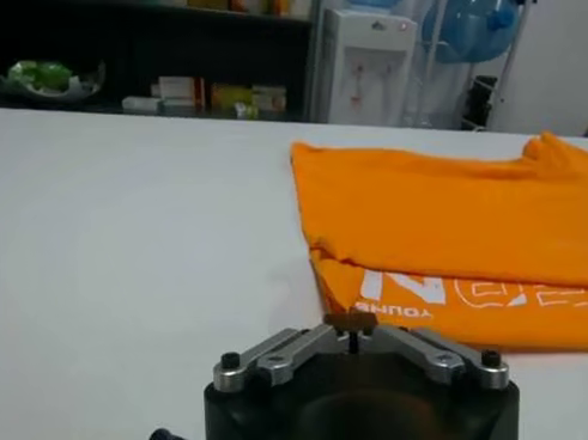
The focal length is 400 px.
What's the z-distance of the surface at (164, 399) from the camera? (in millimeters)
It's about 206 millimeters away.
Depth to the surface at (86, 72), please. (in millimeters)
Depth: 1669 millimeters.
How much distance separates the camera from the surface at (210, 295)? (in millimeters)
Estimated at 269 millimeters.
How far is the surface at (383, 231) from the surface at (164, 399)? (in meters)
~0.214 meters
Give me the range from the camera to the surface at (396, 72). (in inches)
57.8 inches.
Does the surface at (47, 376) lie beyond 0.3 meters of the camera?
No
